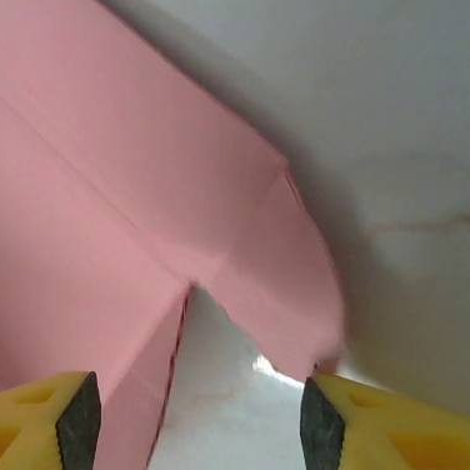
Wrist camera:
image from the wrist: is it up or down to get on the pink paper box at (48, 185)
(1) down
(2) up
2
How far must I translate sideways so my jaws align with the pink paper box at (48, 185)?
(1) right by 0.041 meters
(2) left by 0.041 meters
2
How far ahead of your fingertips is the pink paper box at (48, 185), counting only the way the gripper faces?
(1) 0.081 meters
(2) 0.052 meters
2
